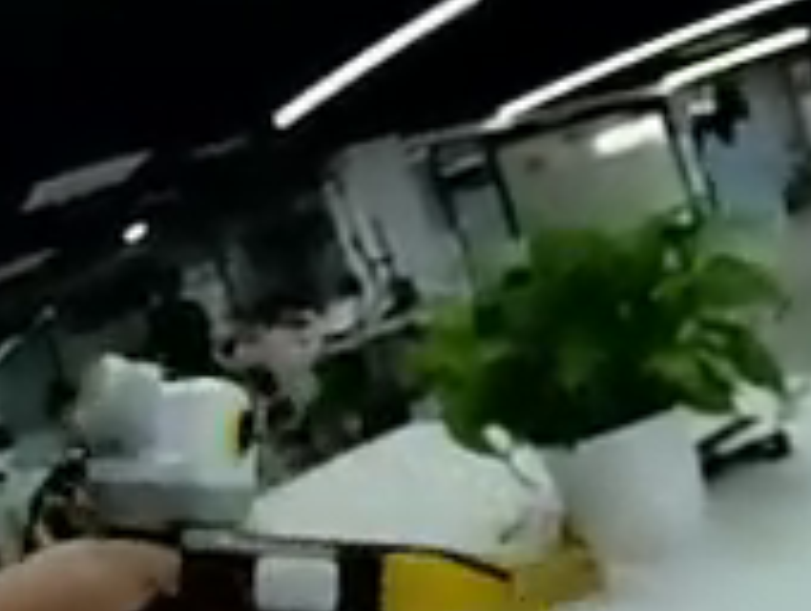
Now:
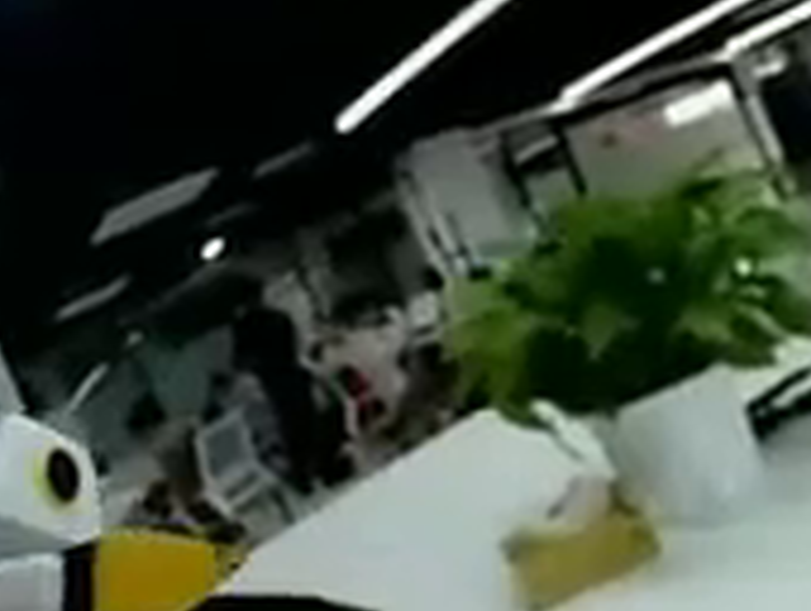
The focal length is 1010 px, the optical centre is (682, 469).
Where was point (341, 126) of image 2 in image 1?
[278, 122]
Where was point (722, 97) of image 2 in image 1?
[653, 131]
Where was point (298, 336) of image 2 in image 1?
[212, 329]
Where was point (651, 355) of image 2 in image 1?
[619, 392]
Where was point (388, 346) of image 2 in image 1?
[304, 349]
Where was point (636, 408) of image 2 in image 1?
[596, 442]
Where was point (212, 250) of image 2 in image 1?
[135, 233]
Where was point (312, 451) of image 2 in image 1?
hidden
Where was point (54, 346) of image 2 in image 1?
out of view
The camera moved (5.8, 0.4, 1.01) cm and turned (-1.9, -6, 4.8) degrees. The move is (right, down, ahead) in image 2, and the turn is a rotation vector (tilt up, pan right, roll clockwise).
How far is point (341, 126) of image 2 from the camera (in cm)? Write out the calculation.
Match in image 1: (278, 122)
Lens distortion: too large to triangulate
Depth ≈ 555.3 cm
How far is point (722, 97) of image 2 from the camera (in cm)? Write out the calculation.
Match in image 1: (653, 131)
Lens distortion: too large to triangulate
Depth ≈ 569.8 cm
